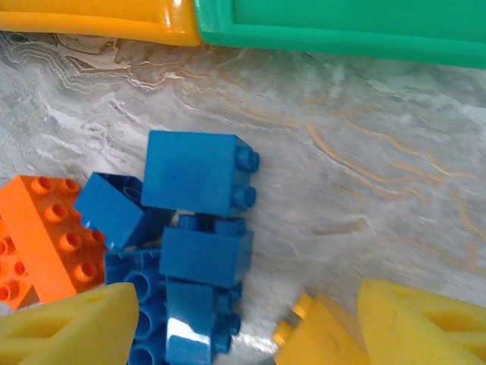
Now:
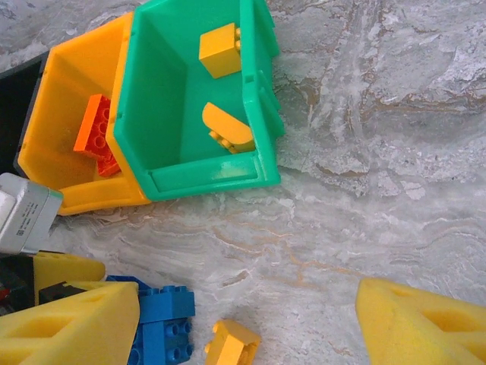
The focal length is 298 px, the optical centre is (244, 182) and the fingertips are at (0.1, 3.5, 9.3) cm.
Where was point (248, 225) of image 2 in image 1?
[385, 139]
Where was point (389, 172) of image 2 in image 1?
out of view
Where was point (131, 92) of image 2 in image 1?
out of view
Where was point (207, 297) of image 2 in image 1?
[279, 246]
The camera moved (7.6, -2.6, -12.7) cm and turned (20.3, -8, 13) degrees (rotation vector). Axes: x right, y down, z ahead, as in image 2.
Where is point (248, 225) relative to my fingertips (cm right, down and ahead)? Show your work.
In image 1: (385, 139)
Lens distortion: small
With the camera's turn undone = (385, 139) rotated by (-20.3, 8, -13) degrees = (436, 208)
Disparity in x = 436 - 248 = 188 px
Pixels from centre = 436 - 244 = 192 px
Depth = (focal length · move right - pixels from centre · move ahead) / disparity = (298 · 7.6 - 192 · (-12.7)) / 188 = (2264.8 - (-2438.4)) / 188 = 4703.2 / 188 = 25.0 cm
Right of the camera = (x - centre x) · depth / focal length = (248 - 244) · 25.0 / 298 = 0.3 cm
Down from the camera = (y - centre y) · depth / focal length = (225 - 182) · 25.0 / 298 = 3.6 cm
From the fingertips = (right, down, depth) - fingertips = (0.3, 3.6, 25.0) - (0.1, 3.5, 9.3) = (0.2, 0.1, 15.7) cm
Would the fingertips close on that exact spot? no
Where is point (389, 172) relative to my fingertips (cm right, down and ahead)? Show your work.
In image 1: out of view, so can't triangulate
Estimated depth ≈ 21.7 cm
Right of the camera ≈ 10.7 cm
Down from the camera ≈ -0.8 cm
From the fingertips = (right, down, depth) - fingertips = (10.7, -0.8, 21.7) - (0.1, 3.5, 9.3) = (10.6, -4.3, 12.4) cm
Would the fingertips close on that exact spot? no
